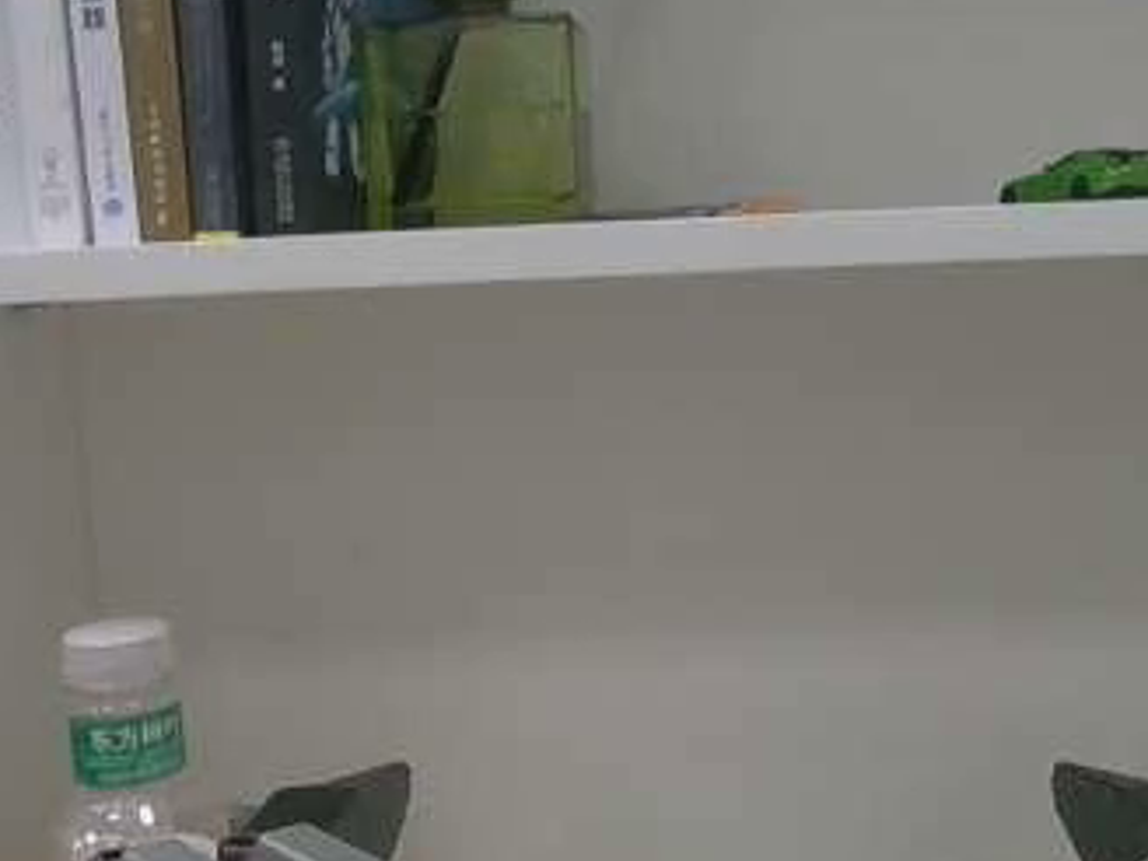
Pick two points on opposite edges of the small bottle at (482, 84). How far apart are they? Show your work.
Actual span ≈ 9.0 cm
Opposite edges: (362, 92), (579, 79)
Apparent span = √((579 - 362)² + (92 - 79)²) = 217 px
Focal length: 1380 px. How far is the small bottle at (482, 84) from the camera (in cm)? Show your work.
Depth = focal length × actual span / apparent span = 1380 × 9.0 / 217 = 57.2 cm
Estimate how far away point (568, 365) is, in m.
0.706
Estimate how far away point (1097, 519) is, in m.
0.711
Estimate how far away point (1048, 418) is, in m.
0.704
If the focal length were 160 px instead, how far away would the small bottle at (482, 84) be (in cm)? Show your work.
Depth = focal length × actual span / apparent span = 160 × 9.0 / 217 = 6.6 cm
